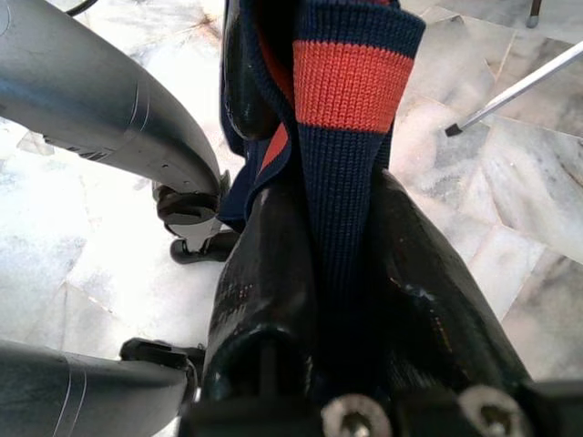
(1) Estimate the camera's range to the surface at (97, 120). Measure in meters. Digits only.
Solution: 0.270
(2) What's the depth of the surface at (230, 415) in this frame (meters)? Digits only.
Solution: 0.058
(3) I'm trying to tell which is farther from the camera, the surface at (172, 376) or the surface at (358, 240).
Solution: surface at (172, 376)
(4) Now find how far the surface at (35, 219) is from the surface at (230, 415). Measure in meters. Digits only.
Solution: 0.983
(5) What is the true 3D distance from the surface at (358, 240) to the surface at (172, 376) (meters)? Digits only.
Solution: 0.400
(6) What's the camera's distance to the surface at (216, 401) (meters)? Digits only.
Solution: 0.061
